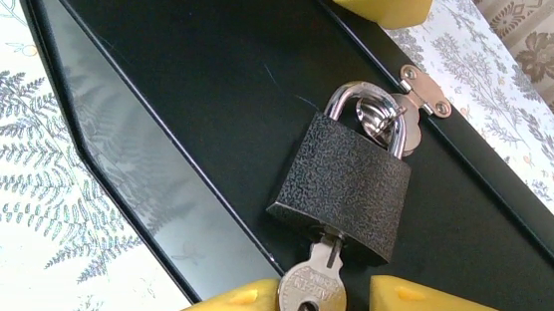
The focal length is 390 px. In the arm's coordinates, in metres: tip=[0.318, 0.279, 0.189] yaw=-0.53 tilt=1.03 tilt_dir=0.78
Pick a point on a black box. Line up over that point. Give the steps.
Black box: at (179, 38)
Going straight down, the gripper lands at: (326, 295)
Offset right in the image ≈ -0.044 m
Offset up in the image ≈ 0.062 m
Image right, in the arm's axes = (cos(yaw), sin(yaw)) = (cos(-0.53), sin(-0.53)) = (0.863, -0.506)
Image up, in the arm's axes = (-sin(yaw), cos(yaw)) = (0.506, 0.863)
Move = offset right × image right + offset up × image up = -0.044 × (0.863, -0.506) + 0.062 × (0.506, 0.863) = (-0.007, 0.076) m
Target = tip + move = (0.318, 0.279) + (-0.007, 0.076) = (0.311, 0.355) m
Length of the move = √((-0.007)² + 0.076²) = 0.076 m
Lined up before moving (within 0.02 m)? 0.076 ≥ 0.02, so no
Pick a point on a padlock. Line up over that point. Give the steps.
Padlock: at (344, 186)
Going straight down, the gripper lands at: (326, 295)
Offset right in the image ≈ -0.001 m
Offset up in the image ≈ 0.023 m
Image right, in the arm's axes = (cos(yaw), sin(yaw)) = (cos(-0.53), sin(-0.53)) = (0.863, -0.506)
Image up, in the arm's axes = (-sin(yaw), cos(yaw)) = (0.506, 0.863)
Move = offset right × image right + offset up × image up = -0.001 × (0.863, -0.506) + 0.023 × (0.506, 0.863) = (0.011, 0.020) m
Target = tip + move = (0.318, 0.279) + (0.011, 0.020) = (0.329, 0.299) m
Length of the move = √(0.011² + 0.020²) = 0.023 m
Lined up before moving (within 0.02 m)? 0.023 ≥ 0.02, so no
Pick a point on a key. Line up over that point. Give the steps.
Key: at (312, 297)
Going straight down, the gripper lands at: (326, 295)
Offset right in the image ≈ -0.007 m
Offset up in the image ≈ -0.002 m
Image right, in the arm's axes = (cos(yaw), sin(yaw)) = (cos(-0.53), sin(-0.53)) = (0.863, -0.506)
Image up, in the arm's axes = (-sin(yaw), cos(yaw)) = (0.506, 0.863)
Move = offset right × image right + offset up × image up = -0.007 × (0.863, -0.506) + (-0.002) × (0.506, 0.863) = (-0.007, 0.002) m
Target = tip + move = (0.318, 0.279) + (-0.007, 0.002) = (0.311, 0.281) m
Length of the move = √((-0.007)² + 0.002²) = 0.007 m
Lined up before moving (within 0.02 m)? 0.007 < 0.02, so yes
